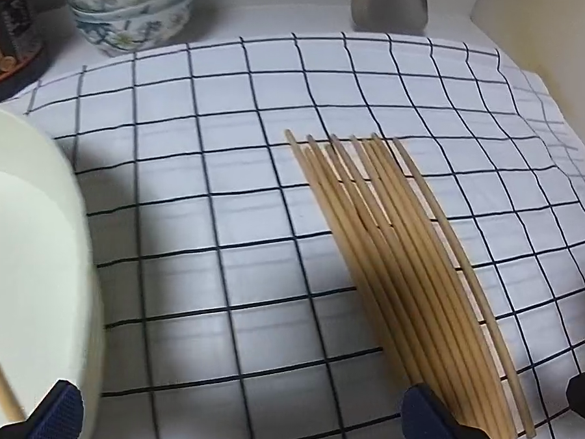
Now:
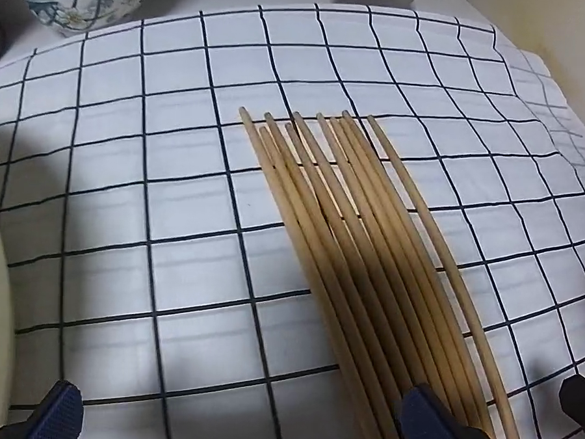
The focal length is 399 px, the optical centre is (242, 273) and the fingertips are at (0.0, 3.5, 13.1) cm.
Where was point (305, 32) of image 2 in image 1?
[335, 60]
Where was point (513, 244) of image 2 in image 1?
[517, 247]
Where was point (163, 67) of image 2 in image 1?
[212, 89]
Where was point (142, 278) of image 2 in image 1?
[215, 279]
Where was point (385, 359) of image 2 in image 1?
[419, 344]
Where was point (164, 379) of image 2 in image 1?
[240, 363]
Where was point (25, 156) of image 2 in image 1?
[89, 168]
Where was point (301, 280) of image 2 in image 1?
[348, 278]
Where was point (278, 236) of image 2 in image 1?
[327, 242]
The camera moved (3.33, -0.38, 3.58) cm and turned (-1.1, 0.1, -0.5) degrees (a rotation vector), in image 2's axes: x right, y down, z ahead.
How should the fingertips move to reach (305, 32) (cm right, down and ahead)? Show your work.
In image 1: (335, 60)
Lens distortion: too large to triangulate
Depth by eye ≈ 26.8 cm
Right of the camera ≈ 4.9 cm
Down from the camera ≈ -18.8 cm
From the fingertips = (right, down, depth) - fingertips = (4.9, -18.8, 26.8) - (0.0, 3.5, 13.1) = (4.9, -22.3, 13.7) cm
Between the fingers? no
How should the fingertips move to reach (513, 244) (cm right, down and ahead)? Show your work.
In image 1: (517, 247)
Lens distortion: too large to triangulate
Depth by eye ≈ 21.0 cm
Right of the camera ≈ 17.2 cm
Down from the camera ≈ -1.9 cm
From the fingertips = (right, down, depth) - fingertips = (17.2, -1.9, 21.0) - (0.0, 3.5, 13.1) = (17.2, -5.4, 7.9) cm
Between the fingers? no
